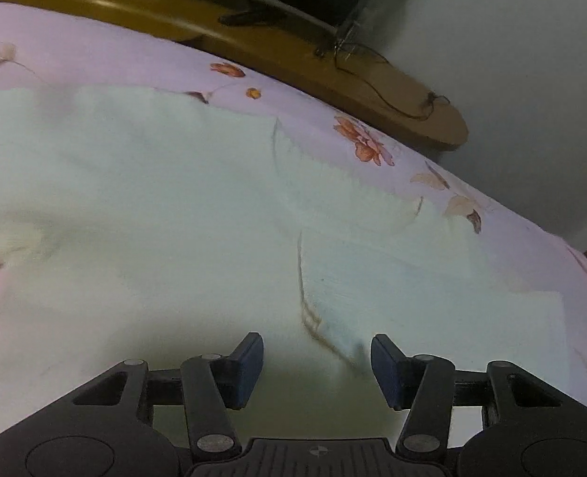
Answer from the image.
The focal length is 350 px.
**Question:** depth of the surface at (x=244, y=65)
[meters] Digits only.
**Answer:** 0.55

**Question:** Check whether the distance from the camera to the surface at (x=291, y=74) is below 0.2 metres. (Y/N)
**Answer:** N

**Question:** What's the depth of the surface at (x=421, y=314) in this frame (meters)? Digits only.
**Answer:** 0.21

